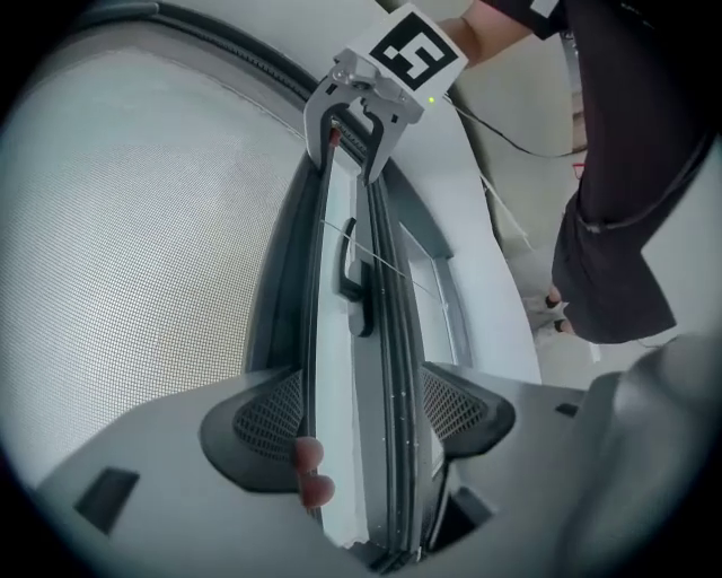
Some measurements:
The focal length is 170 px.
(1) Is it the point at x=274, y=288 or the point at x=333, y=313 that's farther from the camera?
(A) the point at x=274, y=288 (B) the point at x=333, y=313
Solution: B
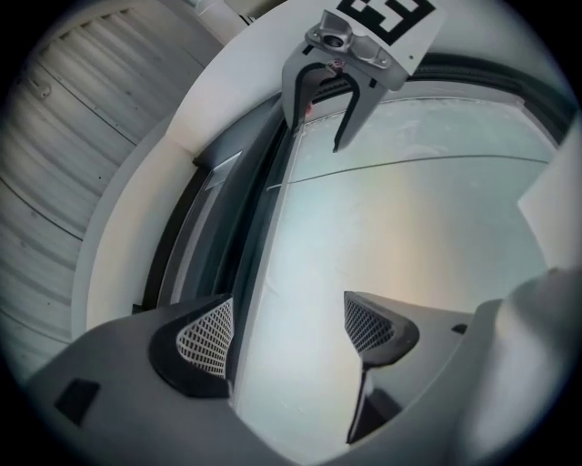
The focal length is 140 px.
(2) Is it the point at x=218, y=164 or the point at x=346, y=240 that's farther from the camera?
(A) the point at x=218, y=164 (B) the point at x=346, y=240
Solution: A
